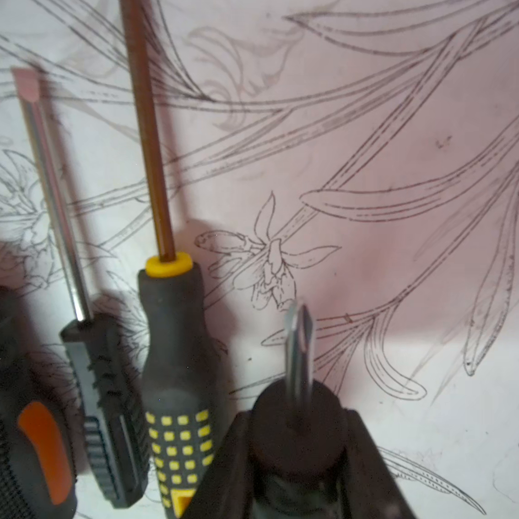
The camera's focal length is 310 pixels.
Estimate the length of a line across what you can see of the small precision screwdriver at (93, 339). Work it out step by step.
Physical size ≈ 14.1 cm
Edge pixels: (34, 69), (130, 505)
Apparent size = √((130 − 34)² + (505 − 69)²) = 446 px
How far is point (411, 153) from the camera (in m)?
0.094
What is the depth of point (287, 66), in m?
0.085
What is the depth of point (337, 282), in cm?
10.9
